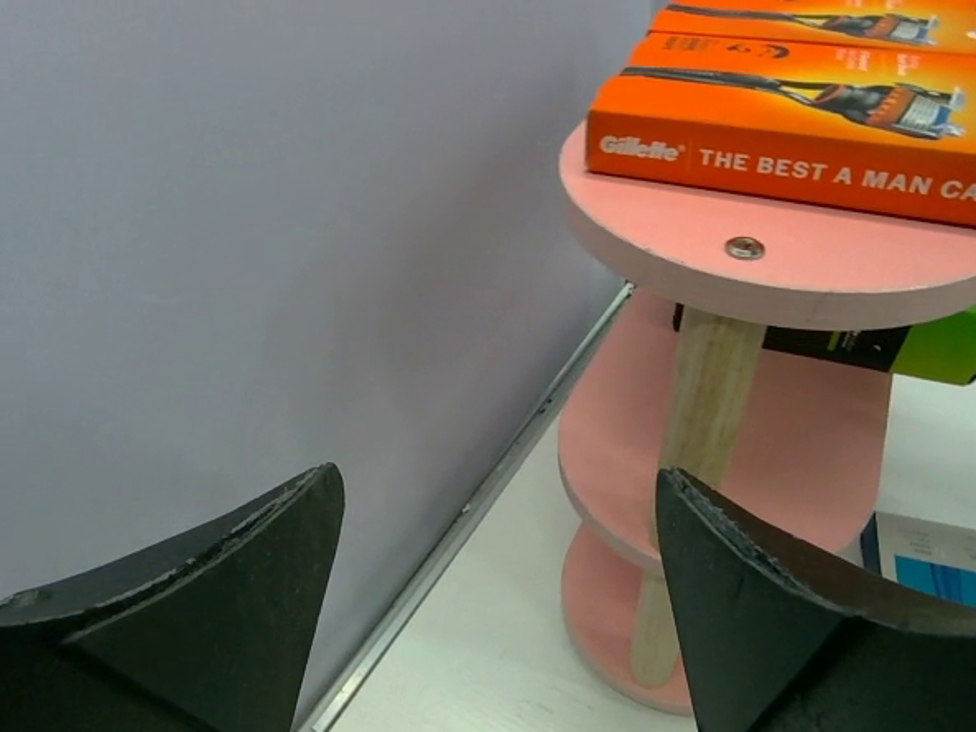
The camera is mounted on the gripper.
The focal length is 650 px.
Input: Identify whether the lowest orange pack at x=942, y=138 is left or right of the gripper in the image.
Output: right
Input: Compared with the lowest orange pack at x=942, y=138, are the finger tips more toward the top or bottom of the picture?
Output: bottom
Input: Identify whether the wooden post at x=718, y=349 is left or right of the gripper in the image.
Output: right
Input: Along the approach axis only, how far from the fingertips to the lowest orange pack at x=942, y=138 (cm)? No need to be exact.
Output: 12 centimeters
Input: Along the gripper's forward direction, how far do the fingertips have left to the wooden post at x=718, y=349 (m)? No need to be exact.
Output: 0.08 meters
